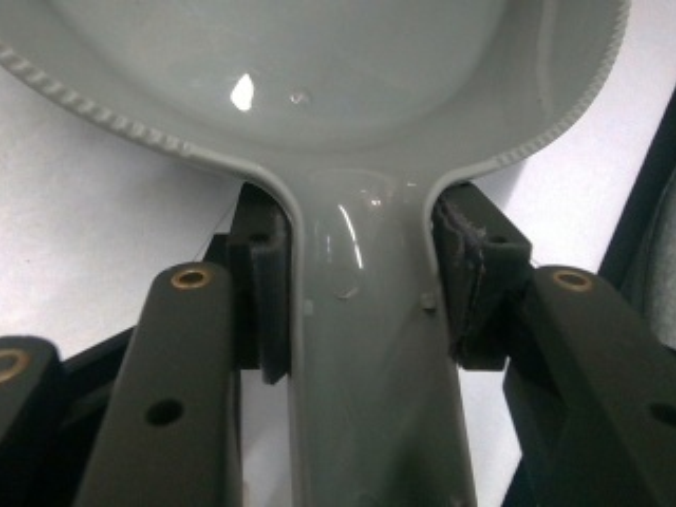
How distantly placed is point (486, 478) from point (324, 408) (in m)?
0.071

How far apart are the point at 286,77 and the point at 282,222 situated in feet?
0.161

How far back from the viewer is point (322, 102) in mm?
117

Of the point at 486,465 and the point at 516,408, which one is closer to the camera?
the point at 516,408

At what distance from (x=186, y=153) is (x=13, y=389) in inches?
1.78

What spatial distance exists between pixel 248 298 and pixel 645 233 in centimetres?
20.6

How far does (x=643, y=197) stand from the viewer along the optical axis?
0.210 m

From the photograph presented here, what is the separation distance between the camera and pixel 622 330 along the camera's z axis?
0.220ft

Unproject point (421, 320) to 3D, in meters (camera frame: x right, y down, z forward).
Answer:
(0.015, 0.012, 0.085)

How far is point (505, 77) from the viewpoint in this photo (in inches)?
5.01

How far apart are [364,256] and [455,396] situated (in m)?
0.030

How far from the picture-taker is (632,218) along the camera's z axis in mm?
207

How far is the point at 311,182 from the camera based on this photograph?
0.312 feet

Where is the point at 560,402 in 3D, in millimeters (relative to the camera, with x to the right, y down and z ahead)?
(31, 21, 65)

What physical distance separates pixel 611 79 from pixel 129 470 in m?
0.191

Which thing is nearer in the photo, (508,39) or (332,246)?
(332,246)

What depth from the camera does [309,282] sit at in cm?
8.6

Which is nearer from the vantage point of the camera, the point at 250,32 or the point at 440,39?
the point at 250,32

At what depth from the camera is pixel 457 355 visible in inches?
3.36

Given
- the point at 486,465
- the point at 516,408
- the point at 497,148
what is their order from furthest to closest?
the point at 486,465
the point at 497,148
the point at 516,408

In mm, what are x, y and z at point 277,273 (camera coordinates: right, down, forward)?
(-10, 3, 78)

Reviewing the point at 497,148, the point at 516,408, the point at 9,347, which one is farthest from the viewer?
the point at 497,148

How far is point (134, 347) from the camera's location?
60 millimetres
